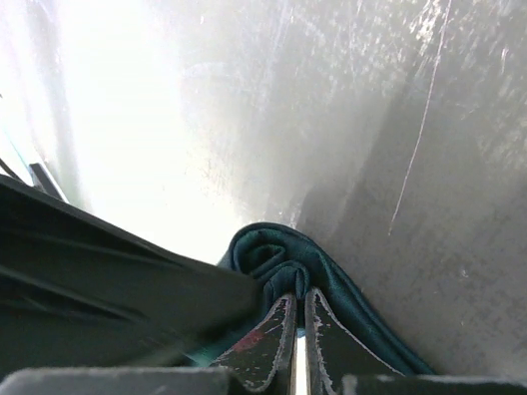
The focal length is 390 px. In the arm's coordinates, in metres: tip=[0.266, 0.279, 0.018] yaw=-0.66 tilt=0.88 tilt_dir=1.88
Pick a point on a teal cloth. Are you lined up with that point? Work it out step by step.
Teal cloth: pixel (283, 254)
Going straight down, the gripper lands at: (316, 289)
Offset right in the image: about -0.006 m
Offset up in the image: about 0.017 m
Image right, in the arm's axes = (cos(yaw), sin(yaw)) = (cos(-0.66), sin(-0.66)) = (0.790, -0.613)
Image up, in the arm's axes = (-sin(yaw), cos(yaw)) = (0.613, 0.790)
Move = offset right * image right + offset up * image up = -0.006 * (0.790, -0.613) + 0.017 * (0.613, 0.790) = (0.006, 0.017) m
New position = tip + move = (0.266, 0.279) + (0.006, 0.017) = (0.272, 0.296) m
Length of the move = sqrt(0.006^2 + 0.017^2) = 0.018 m
Lined up (within 0.02 m)? 0.018 < 0.02, so yes
